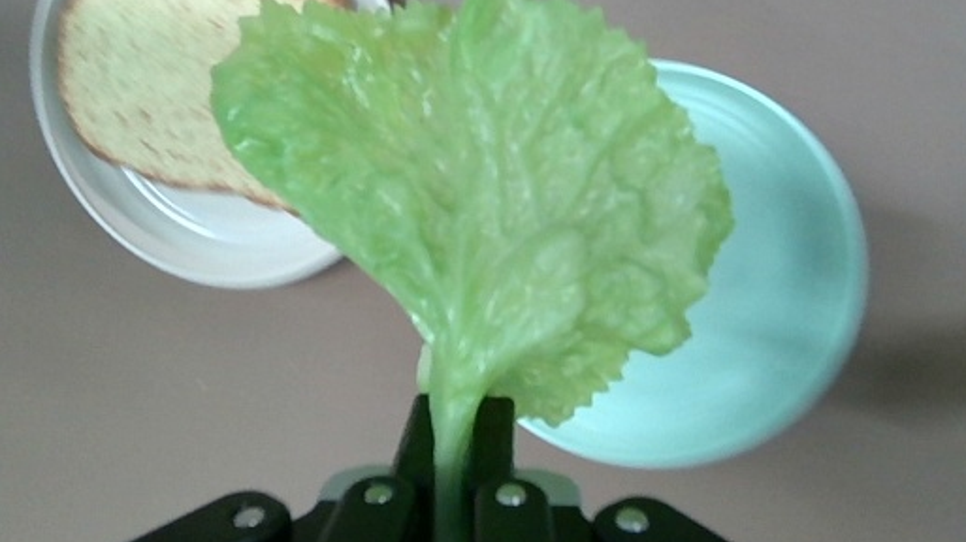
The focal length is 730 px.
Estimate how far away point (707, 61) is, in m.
0.345
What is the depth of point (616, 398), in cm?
37.6
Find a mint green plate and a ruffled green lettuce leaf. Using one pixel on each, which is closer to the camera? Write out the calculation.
Mint green plate: pixel (776, 288), depth ~ 35.4 cm
Ruffled green lettuce leaf: pixel (492, 192), depth ~ 14.6 cm
Compare the depths: 14.6 < 35.4
Closer: ruffled green lettuce leaf
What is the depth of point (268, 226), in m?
0.386
